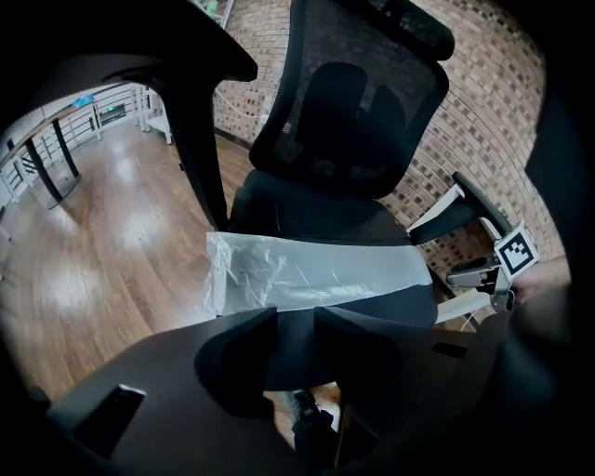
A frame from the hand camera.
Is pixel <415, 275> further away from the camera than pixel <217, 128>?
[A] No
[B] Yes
A
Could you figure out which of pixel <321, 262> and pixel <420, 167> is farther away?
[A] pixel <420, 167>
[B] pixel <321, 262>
A
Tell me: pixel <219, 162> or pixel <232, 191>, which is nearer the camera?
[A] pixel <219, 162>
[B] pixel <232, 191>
B
